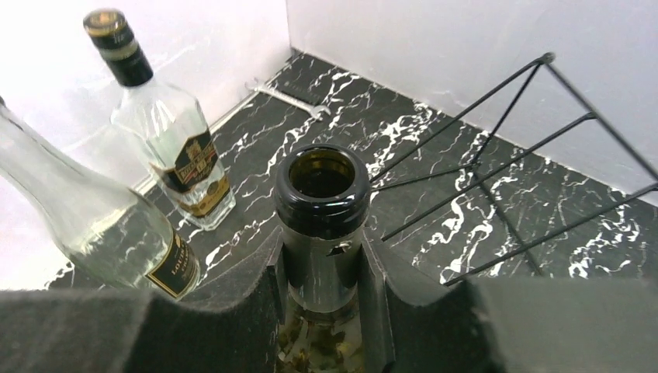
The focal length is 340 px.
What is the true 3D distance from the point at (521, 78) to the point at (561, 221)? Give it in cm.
The distance is about 21.2 centimeters.
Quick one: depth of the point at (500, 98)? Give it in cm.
Somewhere near 51.7 centimeters.
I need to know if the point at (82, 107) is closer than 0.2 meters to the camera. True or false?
false
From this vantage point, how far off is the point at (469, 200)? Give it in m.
Maybe 0.491 meters.
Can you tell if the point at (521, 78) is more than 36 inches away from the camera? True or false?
false
